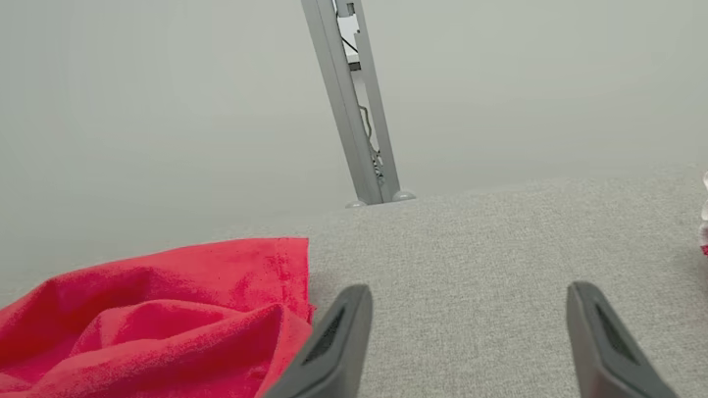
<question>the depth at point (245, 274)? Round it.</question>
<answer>Point (245, 274) has a depth from the camera of 29 centimetres.</answer>
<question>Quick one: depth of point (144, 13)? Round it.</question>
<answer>From where the picture was taken, point (144, 13) is about 68 centimetres away.</answer>
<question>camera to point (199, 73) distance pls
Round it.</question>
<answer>From the lens, point (199, 73) is about 71 centimetres away.</answer>
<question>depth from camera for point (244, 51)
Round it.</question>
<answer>The depth of point (244, 51) is 69 centimetres.</answer>
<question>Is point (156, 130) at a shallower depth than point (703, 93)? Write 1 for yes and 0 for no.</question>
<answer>0</answer>
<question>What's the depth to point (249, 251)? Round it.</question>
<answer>The estimated depth of point (249, 251) from the camera is 30 centimetres.</answer>
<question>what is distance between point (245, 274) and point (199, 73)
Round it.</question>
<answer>Point (245, 274) and point (199, 73) sit about 48 centimetres from each other.</answer>
